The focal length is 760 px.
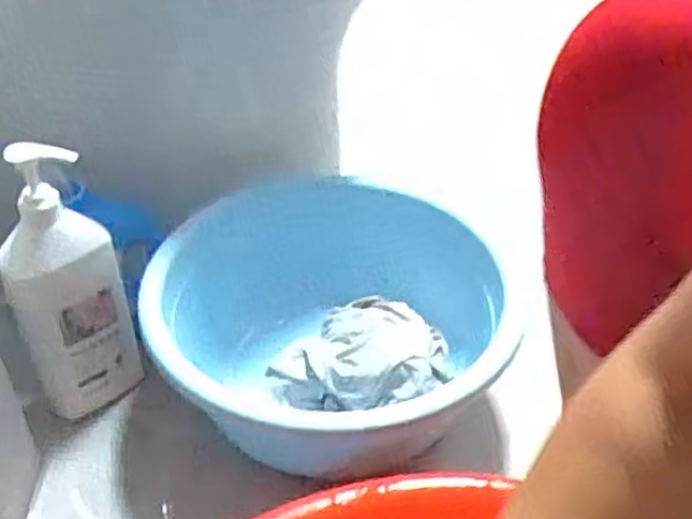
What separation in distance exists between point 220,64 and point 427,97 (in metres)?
0.416

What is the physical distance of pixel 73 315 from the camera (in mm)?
702

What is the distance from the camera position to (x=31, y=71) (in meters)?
0.848

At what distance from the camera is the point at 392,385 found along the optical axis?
65.5 centimetres

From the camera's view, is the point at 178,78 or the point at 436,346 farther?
the point at 178,78

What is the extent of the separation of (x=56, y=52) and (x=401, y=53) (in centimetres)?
49.1

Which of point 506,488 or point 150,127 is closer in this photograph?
point 506,488

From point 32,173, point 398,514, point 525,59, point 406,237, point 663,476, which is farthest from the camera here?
point 525,59

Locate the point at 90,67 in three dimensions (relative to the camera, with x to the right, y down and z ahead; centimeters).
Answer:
(-29.5, -22.3, 86.6)

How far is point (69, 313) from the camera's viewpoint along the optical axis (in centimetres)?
69.7

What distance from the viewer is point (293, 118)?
1109 millimetres

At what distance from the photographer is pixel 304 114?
1.112 metres

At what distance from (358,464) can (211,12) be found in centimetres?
49.0

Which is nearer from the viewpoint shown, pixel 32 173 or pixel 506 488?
pixel 506 488

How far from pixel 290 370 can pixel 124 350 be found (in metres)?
0.170

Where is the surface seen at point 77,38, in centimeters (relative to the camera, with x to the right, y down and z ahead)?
(-28.8, -23.8, 80.2)

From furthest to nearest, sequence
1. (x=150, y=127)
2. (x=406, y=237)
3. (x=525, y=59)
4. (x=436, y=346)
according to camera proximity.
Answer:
(x=525, y=59) > (x=150, y=127) > (x=406, y=237) > (x=436, y=346)

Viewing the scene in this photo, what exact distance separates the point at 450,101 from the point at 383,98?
15.5 centimetres

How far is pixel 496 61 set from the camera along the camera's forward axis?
1293mm

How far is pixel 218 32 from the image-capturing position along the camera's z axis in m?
0.854

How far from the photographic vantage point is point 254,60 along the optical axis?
0.938 m

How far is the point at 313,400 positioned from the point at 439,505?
0.205 metres

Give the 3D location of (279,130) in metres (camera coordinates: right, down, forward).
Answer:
(-0.099, -0.193, 1.129)
